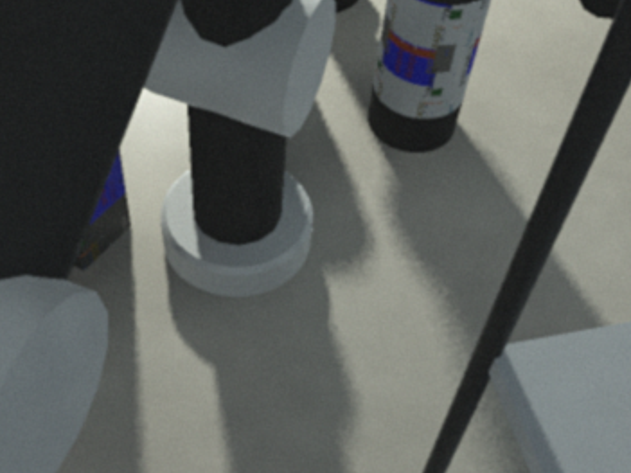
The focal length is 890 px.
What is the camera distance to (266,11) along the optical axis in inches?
18.80

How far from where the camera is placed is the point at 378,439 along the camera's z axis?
58.4 cm

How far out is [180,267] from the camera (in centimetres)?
63.9

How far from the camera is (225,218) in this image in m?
0.609

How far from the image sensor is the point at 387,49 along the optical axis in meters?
0.690

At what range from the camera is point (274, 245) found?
634 millimetres
